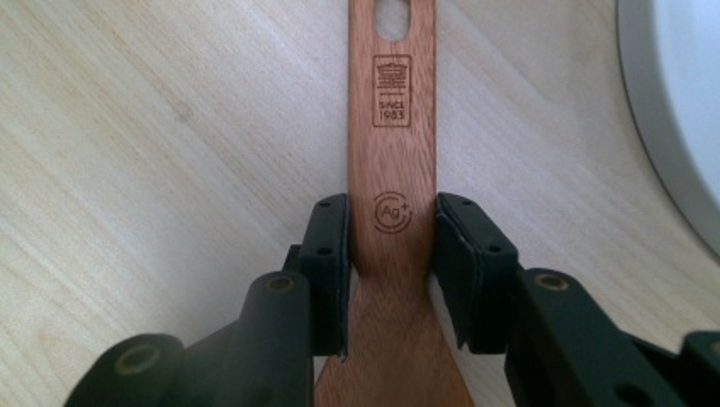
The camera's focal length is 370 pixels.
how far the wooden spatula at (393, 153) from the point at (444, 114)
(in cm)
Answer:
3.3
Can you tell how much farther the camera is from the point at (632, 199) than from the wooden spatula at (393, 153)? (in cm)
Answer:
2.2
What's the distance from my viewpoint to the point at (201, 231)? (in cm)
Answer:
11.3
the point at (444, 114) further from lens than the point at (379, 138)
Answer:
yes
